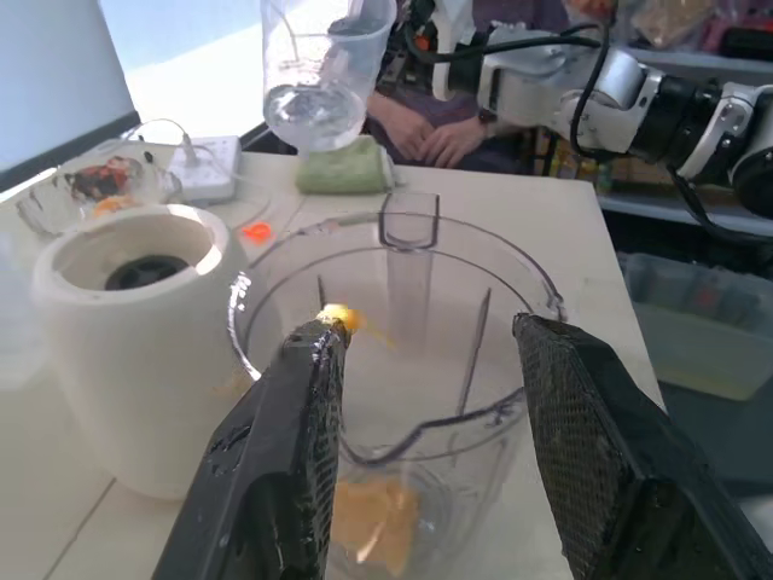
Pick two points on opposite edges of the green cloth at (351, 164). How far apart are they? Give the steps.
True size ~ 13.0 cm
Edge pixels: (299, 169), (390, 162)
Size in pixels = sqrt((390 - 299)**2 + (169 - 162)**2) = 91 px
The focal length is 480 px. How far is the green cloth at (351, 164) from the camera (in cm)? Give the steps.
Depth = focal length * true size / size in pixels = 480 * 13.0 / 91 = 68.6 cm
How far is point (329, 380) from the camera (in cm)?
7.8
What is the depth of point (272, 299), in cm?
22.1
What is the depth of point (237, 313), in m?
0.19
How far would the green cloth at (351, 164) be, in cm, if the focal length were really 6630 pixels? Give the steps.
Depth = focal length * true size / size in pixels = 6630 * 13.0 / 91 = 947.1 cm
